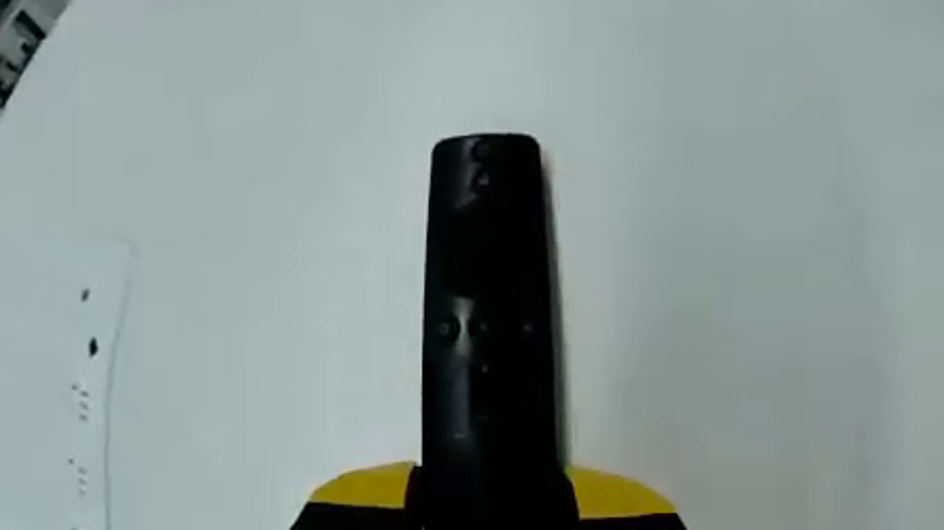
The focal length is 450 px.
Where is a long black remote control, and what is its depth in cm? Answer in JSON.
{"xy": [495, 484], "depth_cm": 10.2}
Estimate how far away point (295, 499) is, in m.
0.136
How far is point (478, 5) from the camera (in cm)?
20.5
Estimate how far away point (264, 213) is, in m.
0.180
